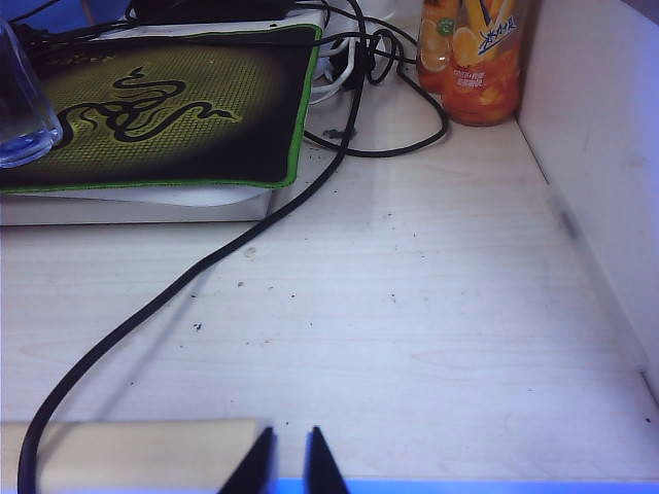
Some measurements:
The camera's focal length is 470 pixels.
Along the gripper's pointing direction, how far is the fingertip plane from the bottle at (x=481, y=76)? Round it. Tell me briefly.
Looks like 34 cm.
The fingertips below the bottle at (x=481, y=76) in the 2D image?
Yes.
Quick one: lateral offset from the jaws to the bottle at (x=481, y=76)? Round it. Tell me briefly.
Approximately 12 cm to the right.
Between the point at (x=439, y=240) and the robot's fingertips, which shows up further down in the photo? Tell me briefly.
In the photo, the robot's fingertips appear further down.
